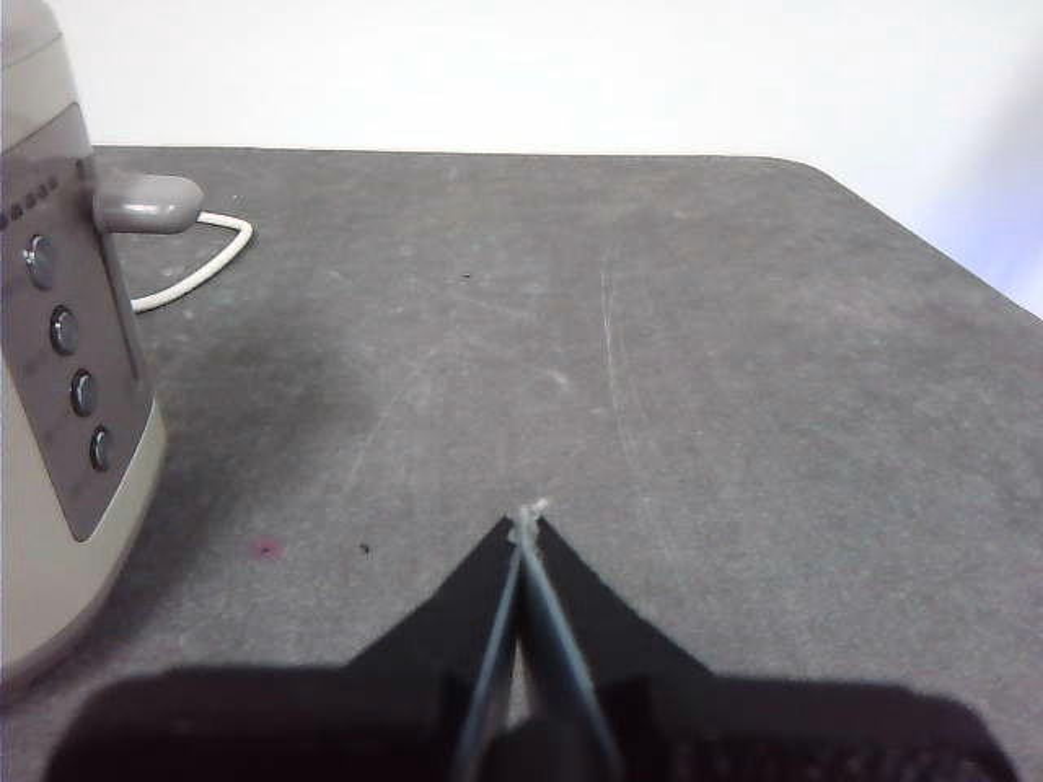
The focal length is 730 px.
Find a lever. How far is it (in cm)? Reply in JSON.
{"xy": [149, 202], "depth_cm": 22.4}
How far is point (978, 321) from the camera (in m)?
0.48
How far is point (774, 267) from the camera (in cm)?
53.7
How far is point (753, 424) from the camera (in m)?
0.37
